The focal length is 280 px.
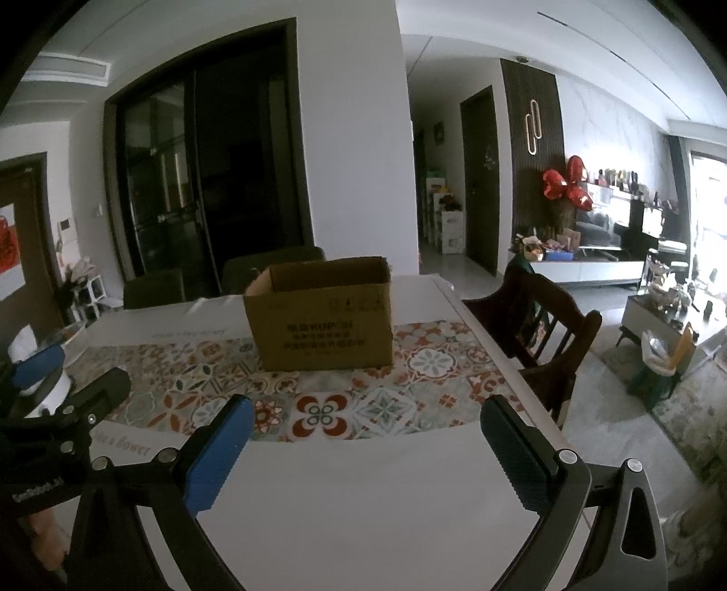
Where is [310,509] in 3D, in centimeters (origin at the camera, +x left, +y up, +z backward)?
(6.1, -21.0, -24.2)

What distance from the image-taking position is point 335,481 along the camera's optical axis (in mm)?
276

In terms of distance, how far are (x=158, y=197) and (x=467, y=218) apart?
10.944ft

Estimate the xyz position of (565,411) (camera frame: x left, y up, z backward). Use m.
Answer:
(-0.424, -0.211, -0.465)

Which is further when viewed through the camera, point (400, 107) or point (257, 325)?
point (400, 107)

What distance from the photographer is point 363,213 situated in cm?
148.4

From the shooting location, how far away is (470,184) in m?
3.072

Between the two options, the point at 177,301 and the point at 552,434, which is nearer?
the point at 552,434

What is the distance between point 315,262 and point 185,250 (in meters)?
1.625

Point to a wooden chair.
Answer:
(540,328)

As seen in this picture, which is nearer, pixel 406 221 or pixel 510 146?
pixel 406 221

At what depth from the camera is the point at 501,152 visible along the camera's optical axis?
6.995ft

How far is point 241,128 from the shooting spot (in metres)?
1.326

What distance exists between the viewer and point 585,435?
99.5cm

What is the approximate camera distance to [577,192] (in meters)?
1.815

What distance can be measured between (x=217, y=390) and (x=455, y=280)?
267.9 cm

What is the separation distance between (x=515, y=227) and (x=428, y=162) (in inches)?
92.76

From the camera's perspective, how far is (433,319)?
1.957 feet
